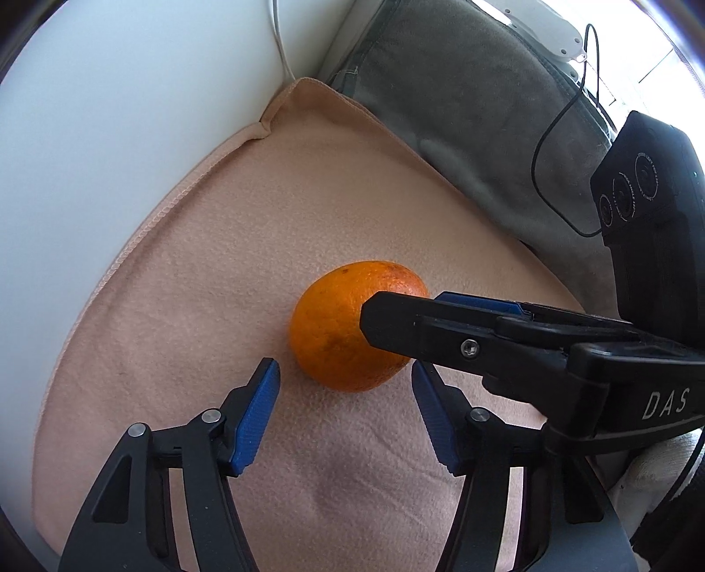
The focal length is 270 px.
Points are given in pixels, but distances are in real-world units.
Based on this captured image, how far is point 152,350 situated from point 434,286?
199mm

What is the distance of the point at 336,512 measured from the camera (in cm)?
11.4

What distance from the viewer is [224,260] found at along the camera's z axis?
0.15m

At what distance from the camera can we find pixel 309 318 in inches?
4.29

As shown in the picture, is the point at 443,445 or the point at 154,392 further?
the point at 154,392

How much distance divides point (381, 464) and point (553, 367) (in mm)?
130

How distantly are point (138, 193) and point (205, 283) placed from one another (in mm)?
65

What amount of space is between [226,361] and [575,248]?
0.38 m

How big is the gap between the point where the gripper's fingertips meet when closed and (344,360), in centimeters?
2.6

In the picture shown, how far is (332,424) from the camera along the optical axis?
0.14 meters

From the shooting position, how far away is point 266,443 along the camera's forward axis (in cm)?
11.7

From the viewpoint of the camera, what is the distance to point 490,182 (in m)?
0.26

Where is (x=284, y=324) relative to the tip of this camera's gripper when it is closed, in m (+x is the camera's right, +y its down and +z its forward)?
(-0.035, -0.016, 0.018)

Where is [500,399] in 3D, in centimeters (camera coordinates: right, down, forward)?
(13.5, 9.5, 19.8)

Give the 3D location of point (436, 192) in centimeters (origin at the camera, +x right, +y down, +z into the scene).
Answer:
(9.5, -10.7, 26.6)

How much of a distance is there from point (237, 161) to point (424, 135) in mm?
197

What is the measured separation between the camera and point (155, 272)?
125 mm

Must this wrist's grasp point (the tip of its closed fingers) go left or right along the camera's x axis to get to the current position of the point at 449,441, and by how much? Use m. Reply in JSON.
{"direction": "right", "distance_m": 0.030}

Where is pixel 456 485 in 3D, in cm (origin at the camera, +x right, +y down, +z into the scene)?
(7.9, 14.0, 14.8)

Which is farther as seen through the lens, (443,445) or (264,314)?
(264,314)

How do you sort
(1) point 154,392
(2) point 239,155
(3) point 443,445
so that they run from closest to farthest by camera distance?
(3) point 443,445 < (1) point 154,392 < (2) point 239,155

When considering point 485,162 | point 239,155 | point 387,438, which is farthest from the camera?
point 485,162

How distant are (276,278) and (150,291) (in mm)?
75

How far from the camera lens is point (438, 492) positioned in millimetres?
141

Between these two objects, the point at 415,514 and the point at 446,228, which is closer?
the point at 415,514

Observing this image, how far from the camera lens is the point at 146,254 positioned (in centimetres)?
12.5

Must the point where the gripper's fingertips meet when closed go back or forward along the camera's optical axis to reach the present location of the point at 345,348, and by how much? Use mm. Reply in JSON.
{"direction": "back", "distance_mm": 26}
